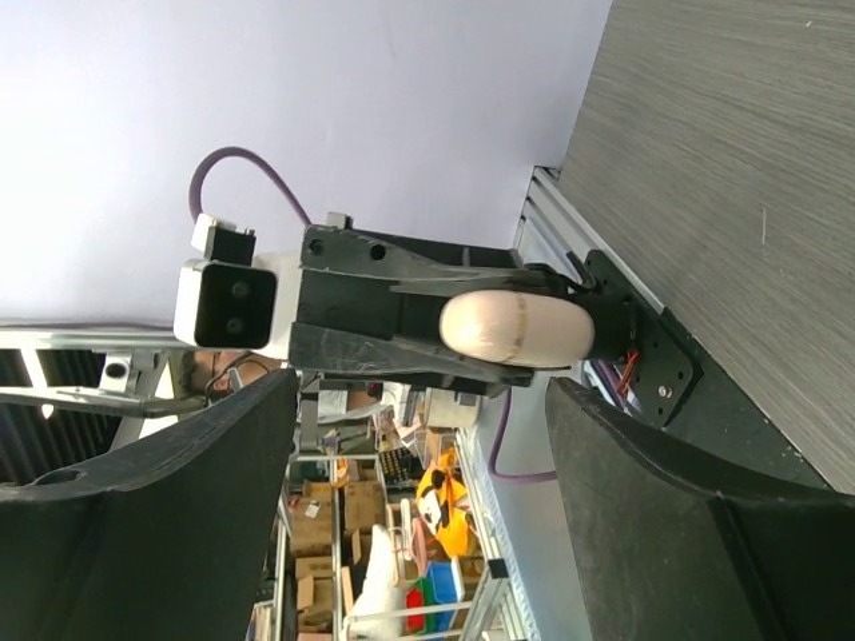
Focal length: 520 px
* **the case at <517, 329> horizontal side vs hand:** right
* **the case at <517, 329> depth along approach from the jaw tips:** 0.016m
